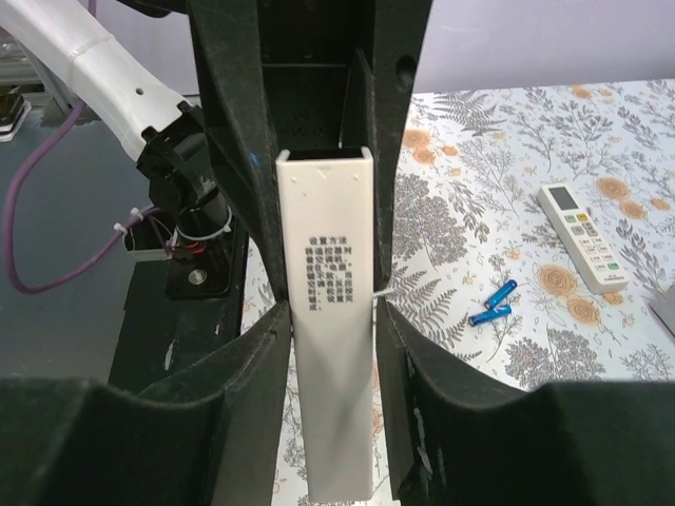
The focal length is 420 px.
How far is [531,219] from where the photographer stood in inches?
19.48

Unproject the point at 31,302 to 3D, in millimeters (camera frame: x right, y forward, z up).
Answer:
(-335, 447, -48)

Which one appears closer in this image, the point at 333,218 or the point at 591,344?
the point at 333,218

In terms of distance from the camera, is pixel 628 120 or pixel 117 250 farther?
pixel 628 120

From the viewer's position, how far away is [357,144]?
162 mm

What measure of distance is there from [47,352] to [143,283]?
0.111 meters

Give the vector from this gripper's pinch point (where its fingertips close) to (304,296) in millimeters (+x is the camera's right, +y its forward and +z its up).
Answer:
(-10, -10, 6)

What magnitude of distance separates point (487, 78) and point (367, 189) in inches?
26.53

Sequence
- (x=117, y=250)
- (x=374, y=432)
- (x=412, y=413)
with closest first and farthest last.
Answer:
(x=412, y=413)
(x=374, y=432)
(x=117, y=250)

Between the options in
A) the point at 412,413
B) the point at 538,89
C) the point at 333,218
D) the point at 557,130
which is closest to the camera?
the point at 412,413

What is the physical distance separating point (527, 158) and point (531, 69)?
8.88 inches

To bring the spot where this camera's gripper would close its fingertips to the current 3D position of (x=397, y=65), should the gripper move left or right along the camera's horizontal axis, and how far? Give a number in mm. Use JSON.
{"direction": "right", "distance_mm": 22}

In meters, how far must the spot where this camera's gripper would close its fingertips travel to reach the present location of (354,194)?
0.045

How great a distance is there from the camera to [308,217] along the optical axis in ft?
0.423

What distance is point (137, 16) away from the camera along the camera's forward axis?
57.9 centimetres

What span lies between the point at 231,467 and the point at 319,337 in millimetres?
79

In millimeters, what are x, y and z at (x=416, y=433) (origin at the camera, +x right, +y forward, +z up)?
(14, 75, -32)

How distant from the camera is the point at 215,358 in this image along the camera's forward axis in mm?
92

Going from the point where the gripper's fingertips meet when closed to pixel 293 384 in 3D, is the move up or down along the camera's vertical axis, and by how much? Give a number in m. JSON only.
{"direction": "down", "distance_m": 0.098}

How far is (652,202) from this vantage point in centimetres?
50.6

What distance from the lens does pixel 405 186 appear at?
1.761 feet

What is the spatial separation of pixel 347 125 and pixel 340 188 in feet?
0.208

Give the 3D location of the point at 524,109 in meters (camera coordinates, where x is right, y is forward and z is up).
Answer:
(0.288, 0.634, 0.229)

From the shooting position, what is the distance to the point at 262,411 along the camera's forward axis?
9.1 centimetres

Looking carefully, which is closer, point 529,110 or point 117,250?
point 117,250

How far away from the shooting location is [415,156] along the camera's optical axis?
572 mm

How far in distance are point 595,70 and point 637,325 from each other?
1.660ft
